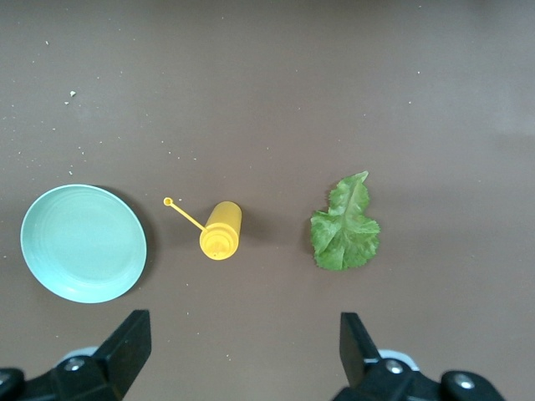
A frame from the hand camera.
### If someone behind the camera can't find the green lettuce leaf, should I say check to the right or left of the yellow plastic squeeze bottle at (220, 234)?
right

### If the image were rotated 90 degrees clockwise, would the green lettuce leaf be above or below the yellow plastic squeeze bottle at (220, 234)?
below

